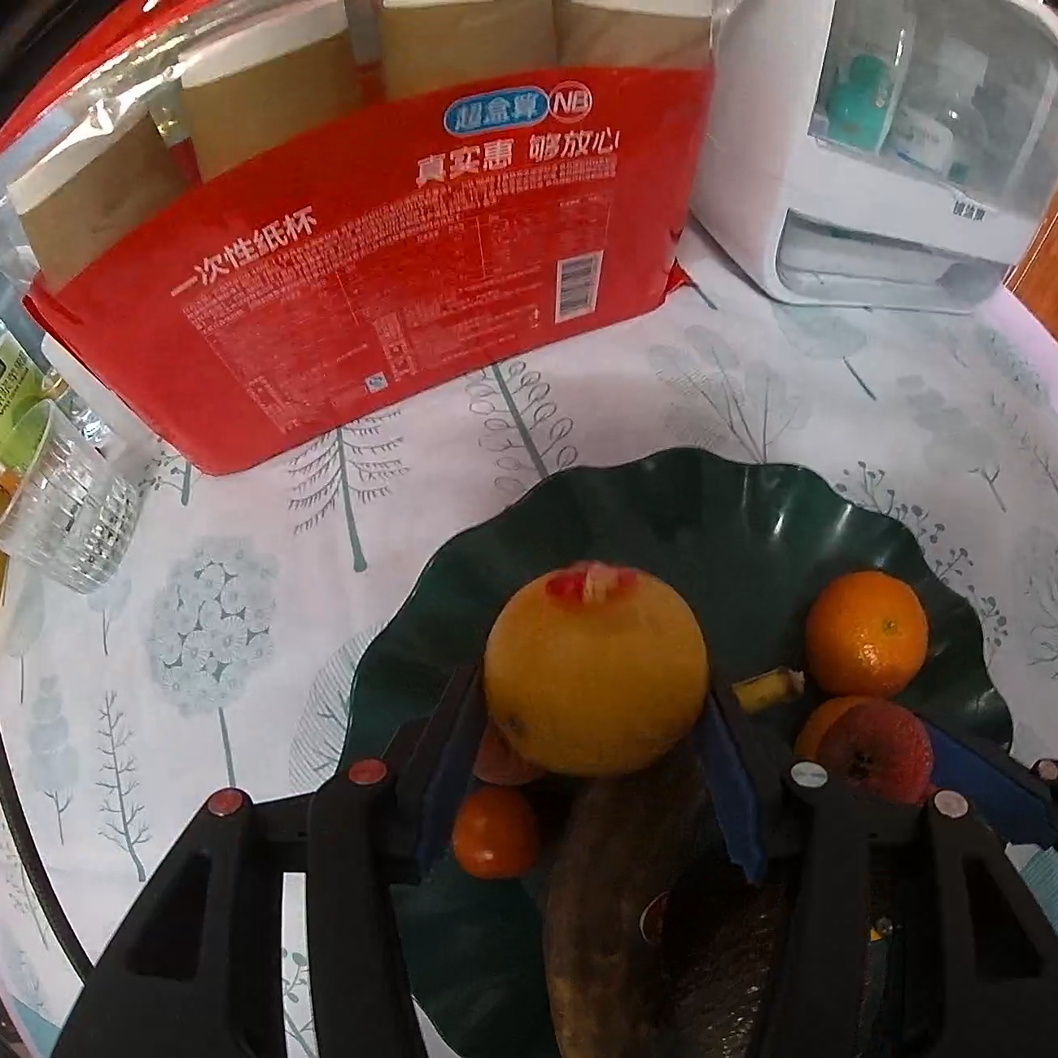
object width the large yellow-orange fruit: 4.9cm
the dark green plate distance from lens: 18.0cm
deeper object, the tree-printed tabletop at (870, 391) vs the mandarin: the tree-printed tabletop
